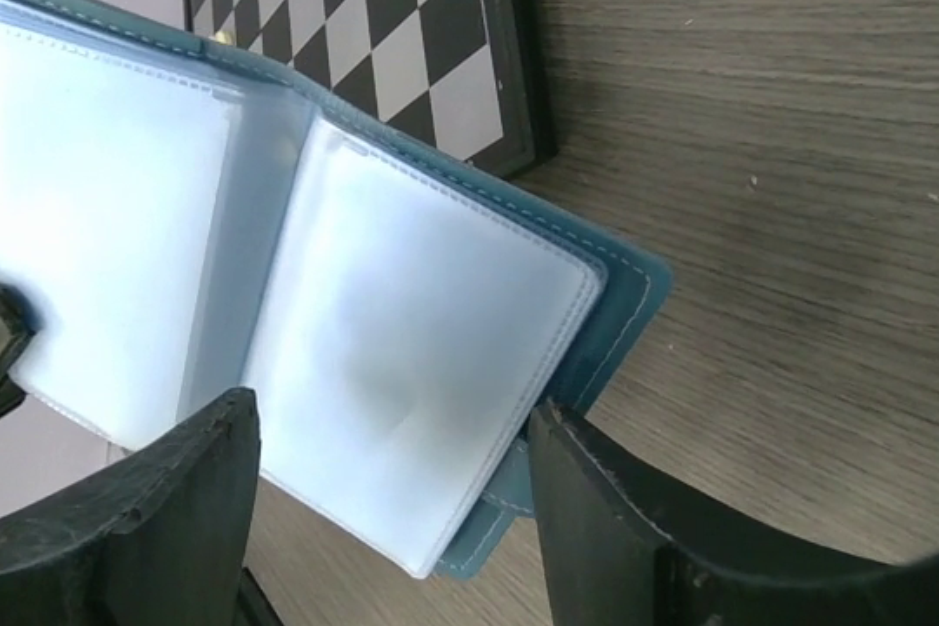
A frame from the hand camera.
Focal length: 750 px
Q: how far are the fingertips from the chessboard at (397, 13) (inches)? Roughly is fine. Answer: 9 in
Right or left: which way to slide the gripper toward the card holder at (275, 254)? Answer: Left
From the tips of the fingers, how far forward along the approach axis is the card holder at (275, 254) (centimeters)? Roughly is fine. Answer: 3 cm
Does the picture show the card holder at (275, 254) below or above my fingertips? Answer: Above
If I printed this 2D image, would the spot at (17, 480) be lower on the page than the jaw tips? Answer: Yes
